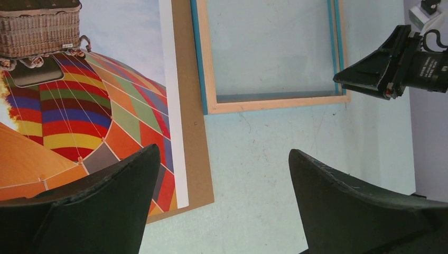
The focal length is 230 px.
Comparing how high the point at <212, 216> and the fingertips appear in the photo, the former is lower.
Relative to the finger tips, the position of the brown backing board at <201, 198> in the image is lower.
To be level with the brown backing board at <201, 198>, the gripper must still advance 4.4 centimeters.
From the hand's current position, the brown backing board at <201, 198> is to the left.
